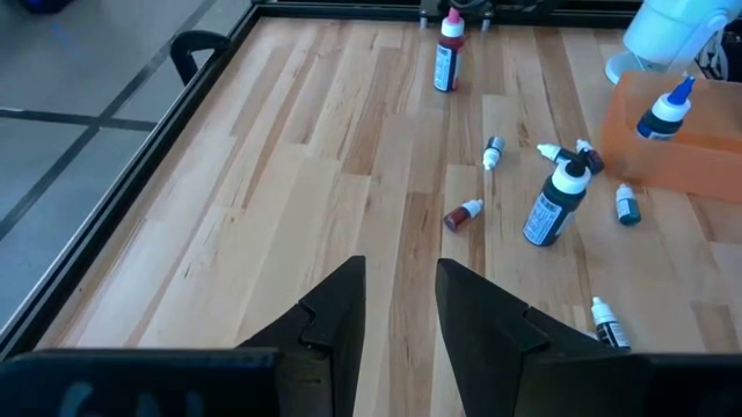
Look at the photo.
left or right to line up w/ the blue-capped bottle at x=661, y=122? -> right
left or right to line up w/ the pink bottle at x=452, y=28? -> right
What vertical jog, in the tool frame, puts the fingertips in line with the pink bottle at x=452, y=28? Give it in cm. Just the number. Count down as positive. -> -11.3
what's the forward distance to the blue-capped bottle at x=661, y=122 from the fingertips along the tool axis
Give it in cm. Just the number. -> 27.7
